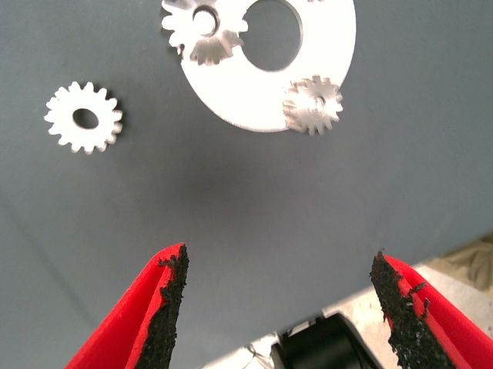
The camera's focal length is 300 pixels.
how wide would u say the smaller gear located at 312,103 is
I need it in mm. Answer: 40
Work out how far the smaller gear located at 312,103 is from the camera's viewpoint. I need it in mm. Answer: 220
